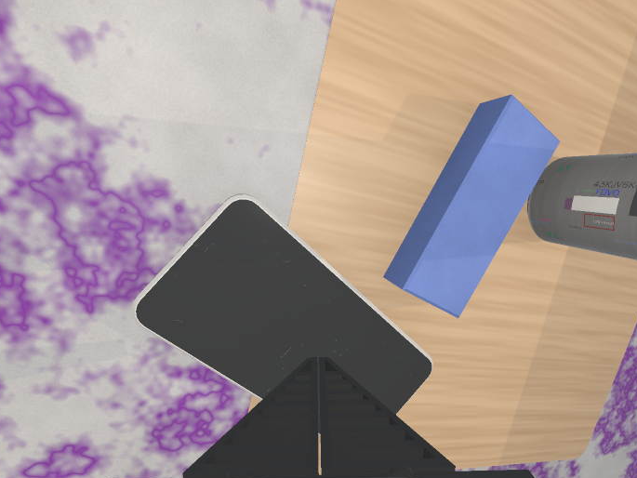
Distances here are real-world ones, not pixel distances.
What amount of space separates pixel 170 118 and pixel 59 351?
0.362 ft

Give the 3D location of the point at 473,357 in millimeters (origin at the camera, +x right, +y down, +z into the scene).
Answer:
(103, 79, 201)

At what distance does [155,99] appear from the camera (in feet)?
0.41

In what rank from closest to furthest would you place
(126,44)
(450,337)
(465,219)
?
(126,44) → (465,219) → (450,337)

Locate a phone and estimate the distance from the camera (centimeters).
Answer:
(273, 310), 14.6 centimeters

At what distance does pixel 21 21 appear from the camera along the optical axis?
0.357ft

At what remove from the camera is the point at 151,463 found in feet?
0.50

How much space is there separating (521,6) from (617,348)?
263mm

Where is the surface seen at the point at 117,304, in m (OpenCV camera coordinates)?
(-0.088, 0.029, 0.135)

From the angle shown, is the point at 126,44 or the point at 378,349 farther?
the point at 378,349

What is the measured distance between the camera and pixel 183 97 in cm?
12.7

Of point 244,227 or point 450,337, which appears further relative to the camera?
point 450,337

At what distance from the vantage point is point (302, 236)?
0.15 metres

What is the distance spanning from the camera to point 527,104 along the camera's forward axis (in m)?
0.17

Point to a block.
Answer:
(472, 205)

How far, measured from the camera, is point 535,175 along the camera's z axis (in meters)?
0.16

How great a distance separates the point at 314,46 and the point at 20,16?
10.7cm

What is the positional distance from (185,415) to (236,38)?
0.18m

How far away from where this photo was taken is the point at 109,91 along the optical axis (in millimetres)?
120
